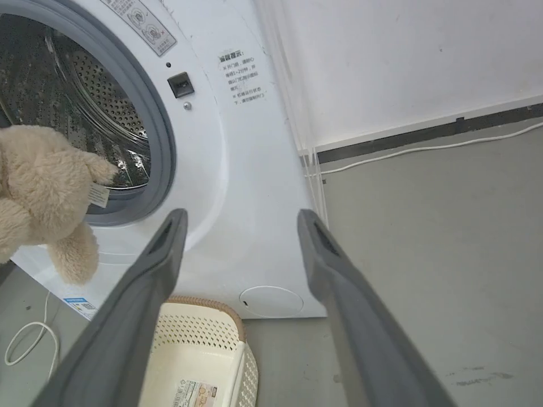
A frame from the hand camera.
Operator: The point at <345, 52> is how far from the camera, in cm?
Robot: 71.7 centimetres
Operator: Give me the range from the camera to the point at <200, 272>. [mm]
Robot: 454 millimetres
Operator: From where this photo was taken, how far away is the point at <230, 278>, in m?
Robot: 0.459 metres
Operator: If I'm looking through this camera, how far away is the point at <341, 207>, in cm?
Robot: 76.7 centimetres
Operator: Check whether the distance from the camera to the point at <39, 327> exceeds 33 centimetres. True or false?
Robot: True
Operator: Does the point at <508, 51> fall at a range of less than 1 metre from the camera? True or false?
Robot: True
